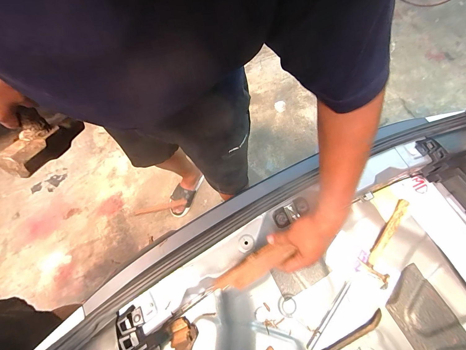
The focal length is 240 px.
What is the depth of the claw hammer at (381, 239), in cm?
68.9
